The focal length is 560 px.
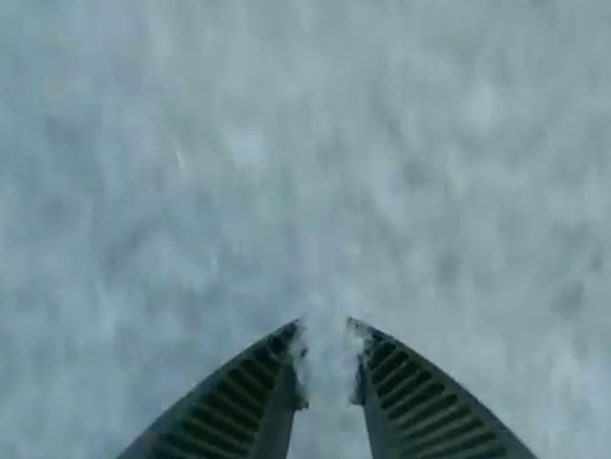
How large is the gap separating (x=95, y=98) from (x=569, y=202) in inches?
5.27

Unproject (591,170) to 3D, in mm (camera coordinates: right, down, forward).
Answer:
(75, -16, 143)

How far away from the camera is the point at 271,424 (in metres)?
0.103

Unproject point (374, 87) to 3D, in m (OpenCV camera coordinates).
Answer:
(0.019, -0.039, 0.156)

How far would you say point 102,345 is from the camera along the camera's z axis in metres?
0.149

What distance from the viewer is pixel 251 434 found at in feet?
0.314

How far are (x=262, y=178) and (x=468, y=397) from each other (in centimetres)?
8.2

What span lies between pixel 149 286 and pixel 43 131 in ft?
0.183

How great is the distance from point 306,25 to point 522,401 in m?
0.117

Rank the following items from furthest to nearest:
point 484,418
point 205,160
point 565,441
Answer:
point 205,160
point 565,441
point 484,418

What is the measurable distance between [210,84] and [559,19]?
98 millimetres

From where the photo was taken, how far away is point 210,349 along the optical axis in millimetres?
145

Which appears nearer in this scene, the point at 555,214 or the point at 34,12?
the point at 555,214

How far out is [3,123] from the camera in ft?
0.550

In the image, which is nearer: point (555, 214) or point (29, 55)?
point (555, 214)

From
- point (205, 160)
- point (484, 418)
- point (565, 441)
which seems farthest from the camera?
point (205, 160)

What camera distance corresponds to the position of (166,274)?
15.1 cm

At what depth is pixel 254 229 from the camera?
15.1 cm

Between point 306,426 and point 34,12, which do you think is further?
point 34,12

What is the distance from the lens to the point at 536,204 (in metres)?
0.143

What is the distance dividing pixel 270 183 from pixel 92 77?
0.203 ft

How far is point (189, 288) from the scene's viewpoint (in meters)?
0.149

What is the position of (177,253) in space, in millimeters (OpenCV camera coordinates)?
(-34, 6, 152)
